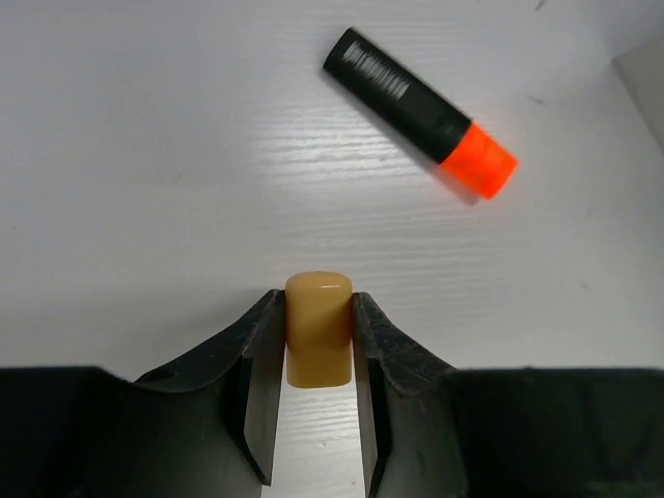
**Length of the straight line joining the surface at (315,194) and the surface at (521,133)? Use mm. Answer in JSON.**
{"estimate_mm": 116}

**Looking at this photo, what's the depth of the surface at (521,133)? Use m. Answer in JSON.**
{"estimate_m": 0.214}

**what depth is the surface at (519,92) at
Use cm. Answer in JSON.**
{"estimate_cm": 21.2}

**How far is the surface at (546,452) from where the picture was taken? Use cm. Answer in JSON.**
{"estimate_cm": 3.0}

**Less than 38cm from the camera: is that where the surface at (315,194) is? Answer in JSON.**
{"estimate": true}

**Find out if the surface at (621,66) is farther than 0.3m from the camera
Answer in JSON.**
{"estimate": false}

